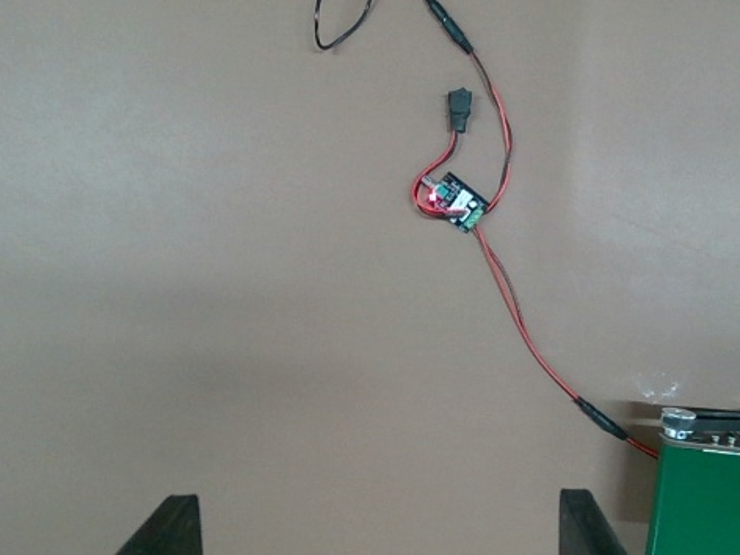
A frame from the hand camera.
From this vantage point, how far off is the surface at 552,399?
~56.4 centimeters
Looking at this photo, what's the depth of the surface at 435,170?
~55.9 centimeters
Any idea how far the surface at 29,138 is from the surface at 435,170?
~38.2 centimeters
